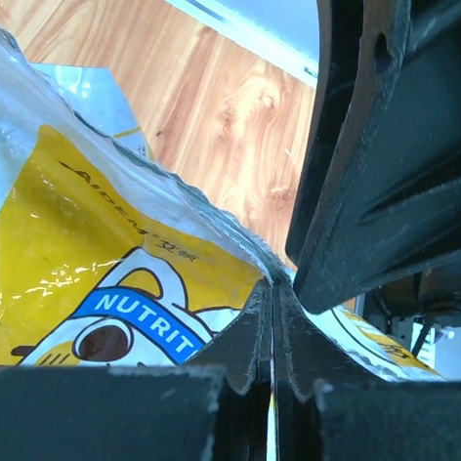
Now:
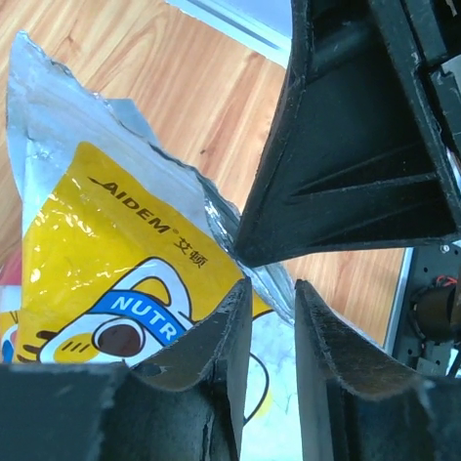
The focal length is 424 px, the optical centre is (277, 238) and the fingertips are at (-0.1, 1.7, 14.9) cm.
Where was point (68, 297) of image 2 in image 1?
[47, 301]
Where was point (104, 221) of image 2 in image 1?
[80, 210]
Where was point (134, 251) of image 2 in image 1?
[117, 242]
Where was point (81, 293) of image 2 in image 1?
[61, 295]
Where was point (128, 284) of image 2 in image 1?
[114, 280]
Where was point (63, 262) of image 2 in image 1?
[39, 260]
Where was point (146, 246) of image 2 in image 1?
[130, 236]
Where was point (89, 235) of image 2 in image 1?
[65, 227]
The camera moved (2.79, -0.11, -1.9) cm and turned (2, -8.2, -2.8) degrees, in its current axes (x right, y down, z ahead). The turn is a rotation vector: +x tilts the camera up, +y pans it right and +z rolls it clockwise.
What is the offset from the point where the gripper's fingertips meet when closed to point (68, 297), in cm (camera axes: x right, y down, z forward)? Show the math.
Same point in image 1: (47, 301)
Lens distortion: small
Without the rotation = (47, 301) rotated by (-2, 8.2, 2.8) degrees = (116, 302)
Shift in x = 116 − 68 = 48 px
Pixels from centre = 116 − 277 = -161 px
Depth = (focal length × move right − pixels from centre × move ahead) ÷ shift = (424 × 2.79 − (-161) × (-1.9)) ÷ 48 = (1182.96 − 305.9) ÷ 48 = 877.06 ÷ 48 = 18.3 cm
Right of the camera = (x − centre x) × depth ÷ focal length = (68 − 277) × 18.3 ÷ 424 = -9.0 cm
Down from the camera = (y − centre y) × depth ÷ focal length = (297 − 238) × 18.3 ÷ 424 = 2.5 cm
Offset = (right, down, depth) − fingertips = (-9.0, 2.5, 18.3) − (-0.1, 1.7, 14.9) = (-8.9, 0.8, 3.4) cm
Between the fingers? no
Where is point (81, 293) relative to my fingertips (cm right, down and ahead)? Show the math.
Same point in image 1: (61, 295)
Lens distortion: small
Without the rotation = (61, 295) rotated by (-2, 8.2, 2.8) degrees = (129, 298)
Shift in x = 129 − 81 = 48 px
Pixels from centre = 129 − 277 = -148 px
Depth = (focal length × move right − pixels from centre × move ahead) ÷ shift = (424 × 2.79 − (-148) × (-1.9)) ÷ 48 = (1182.96 − 281.2) ÷ 48 = 901.76 ÷ 48 = 18.8 cm
Right of the camera = (x − centre x) × depth ÷ focal length = (81 − 277) × 18.8 ÷ 424 = -8.7 cm
Down from the camera = (y − centre y) × depth ÷ focal length = (293 − 238) × 18.8 ÷ 424 = 2.4 cm
Offset = (right, down, depth) − fingertips = (-8.7, 2.4, 18.8) − (-0.1, 1.7, 14.9) = (-8.6, 0.7, 3.9) cm
Between the fingers? no
